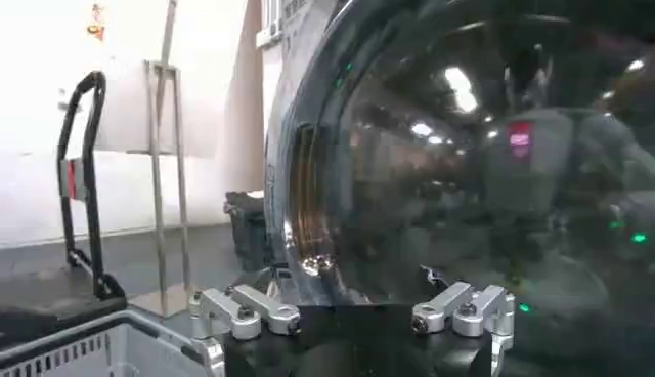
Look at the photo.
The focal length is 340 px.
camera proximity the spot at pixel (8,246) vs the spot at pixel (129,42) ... The spot at pixel (129,42).
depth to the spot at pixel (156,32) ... 4.2 ft.
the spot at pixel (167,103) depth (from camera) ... 4.6 ft.
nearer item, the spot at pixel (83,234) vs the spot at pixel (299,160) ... The spot at pixel (299,160).
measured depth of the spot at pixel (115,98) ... 4.2 ft.
